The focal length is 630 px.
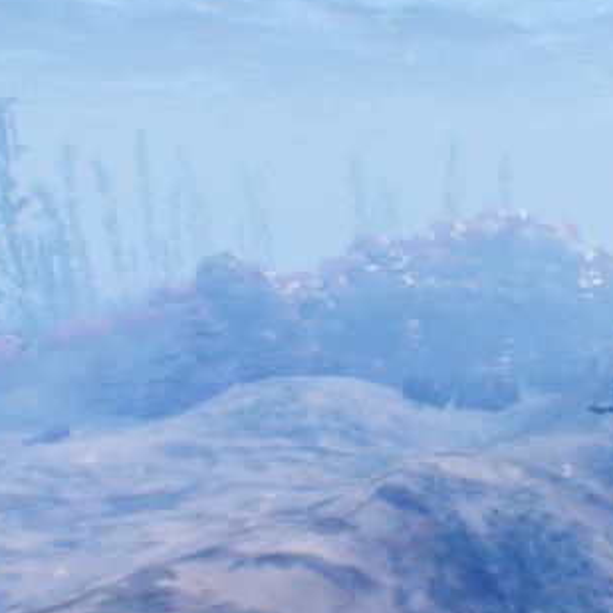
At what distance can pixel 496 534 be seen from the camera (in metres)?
5.21

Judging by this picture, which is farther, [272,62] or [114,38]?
[272,62]

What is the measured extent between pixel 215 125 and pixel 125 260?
16209mm

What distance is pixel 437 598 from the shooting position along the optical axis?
4.52 meters

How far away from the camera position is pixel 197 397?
14953 millimetres

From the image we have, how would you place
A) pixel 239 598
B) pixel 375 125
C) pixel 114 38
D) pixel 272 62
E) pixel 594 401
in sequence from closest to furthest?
pixel 239 598
pixel 594 401
pixel 114 38
pixel 272 62
pixel 375 125

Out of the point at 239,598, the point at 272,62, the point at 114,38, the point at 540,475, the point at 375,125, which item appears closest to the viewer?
the point at 239,598

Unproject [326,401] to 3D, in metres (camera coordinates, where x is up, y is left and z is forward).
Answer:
(-1.98, -0.47, 12.82)

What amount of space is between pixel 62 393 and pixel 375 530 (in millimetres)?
14215

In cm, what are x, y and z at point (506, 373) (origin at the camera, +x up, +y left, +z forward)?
(-198, -585, 1760)

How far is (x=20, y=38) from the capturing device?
112ft

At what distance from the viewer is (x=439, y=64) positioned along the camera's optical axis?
38.2 m

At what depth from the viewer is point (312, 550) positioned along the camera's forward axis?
182 inches

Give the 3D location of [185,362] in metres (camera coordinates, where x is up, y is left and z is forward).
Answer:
(-1.43, 2.75, 15.85)

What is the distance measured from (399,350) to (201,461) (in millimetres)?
8618

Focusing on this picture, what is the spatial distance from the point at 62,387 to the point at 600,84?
1637 inches

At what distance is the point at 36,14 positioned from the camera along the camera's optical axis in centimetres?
2995

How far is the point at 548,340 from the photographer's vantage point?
1929 centimetres

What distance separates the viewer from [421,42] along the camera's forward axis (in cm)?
3314

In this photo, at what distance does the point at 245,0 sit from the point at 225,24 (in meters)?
3.77

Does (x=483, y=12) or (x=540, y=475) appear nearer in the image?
(x=540, y=475)

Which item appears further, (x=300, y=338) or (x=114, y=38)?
(x=114, y=38)

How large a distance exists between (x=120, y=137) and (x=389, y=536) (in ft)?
267
